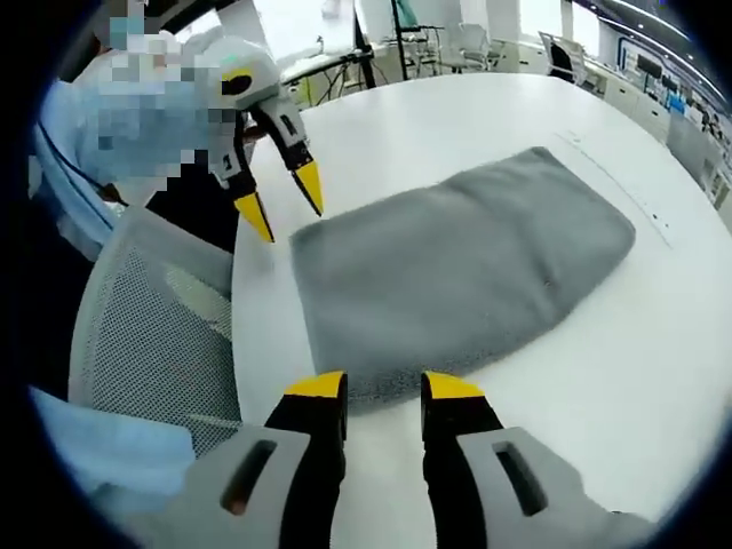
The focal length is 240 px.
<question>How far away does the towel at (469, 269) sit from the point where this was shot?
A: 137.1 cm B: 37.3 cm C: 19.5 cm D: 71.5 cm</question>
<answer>C</answer>
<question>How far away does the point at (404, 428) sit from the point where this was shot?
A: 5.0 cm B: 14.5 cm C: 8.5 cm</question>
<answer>B</answer>
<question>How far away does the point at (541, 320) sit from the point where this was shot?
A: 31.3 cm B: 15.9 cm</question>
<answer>B</answer>
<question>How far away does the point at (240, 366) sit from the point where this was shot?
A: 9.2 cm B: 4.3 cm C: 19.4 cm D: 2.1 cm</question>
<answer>C</answer>
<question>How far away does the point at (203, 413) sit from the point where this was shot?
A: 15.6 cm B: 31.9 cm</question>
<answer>A</answer>
